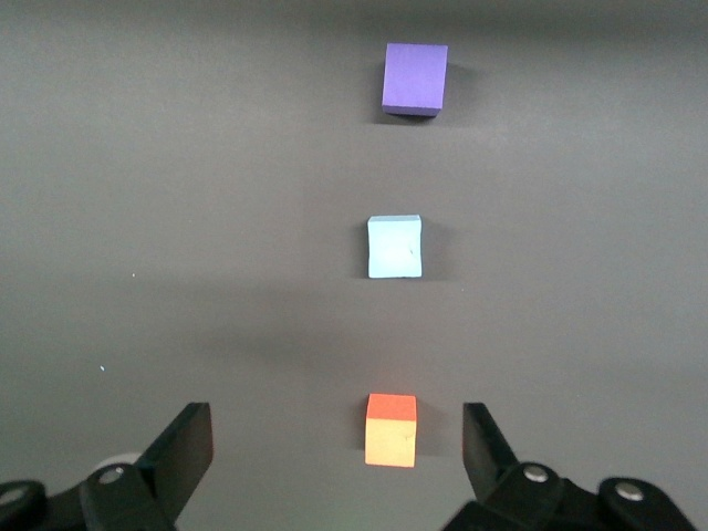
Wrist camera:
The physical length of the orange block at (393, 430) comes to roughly 8.7 centimetres.
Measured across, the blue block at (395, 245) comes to 5.6 centimetres.
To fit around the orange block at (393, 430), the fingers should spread 6.0 centimetres.
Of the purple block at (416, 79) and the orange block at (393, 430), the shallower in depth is the purple block.
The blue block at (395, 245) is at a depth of 46.4 centimetres.
